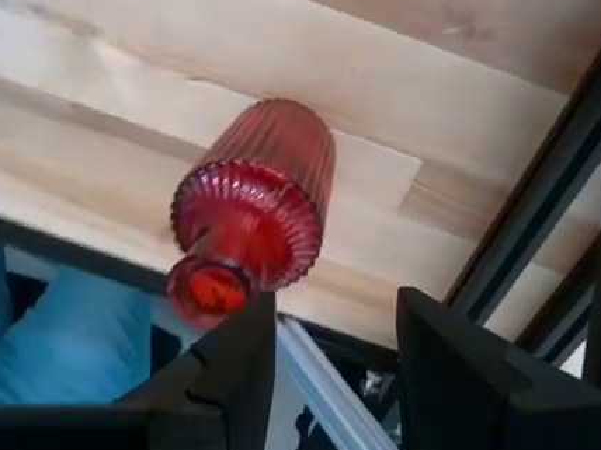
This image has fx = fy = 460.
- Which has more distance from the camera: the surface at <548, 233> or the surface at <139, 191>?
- the surface at <139, 191>
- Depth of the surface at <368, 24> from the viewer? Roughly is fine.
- ~22 centimetres
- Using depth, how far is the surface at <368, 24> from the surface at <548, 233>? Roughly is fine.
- ~14 centimetres
